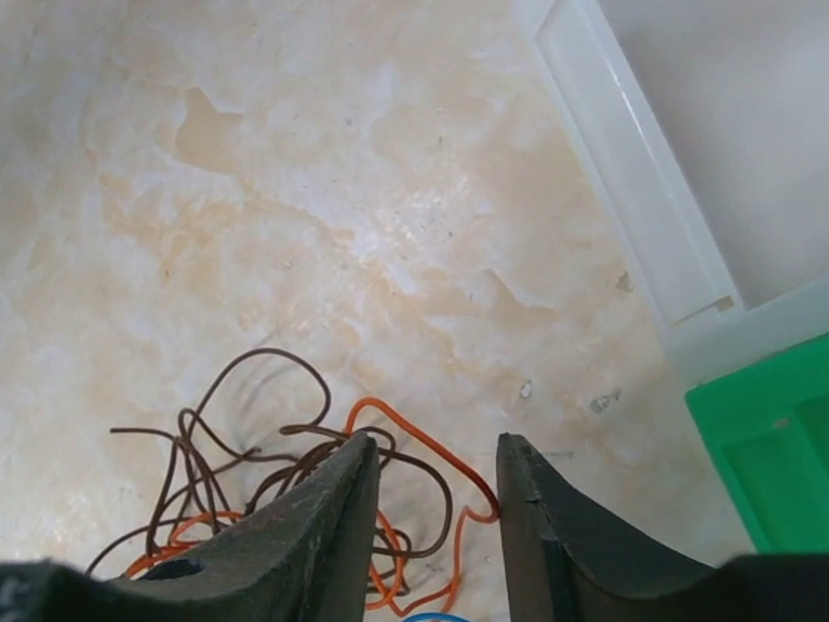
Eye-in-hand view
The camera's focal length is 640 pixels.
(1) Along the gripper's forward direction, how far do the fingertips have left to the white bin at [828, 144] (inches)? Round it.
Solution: About 3 inches along the axis.
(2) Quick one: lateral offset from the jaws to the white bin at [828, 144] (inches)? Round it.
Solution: Best guess: 4 inches right.
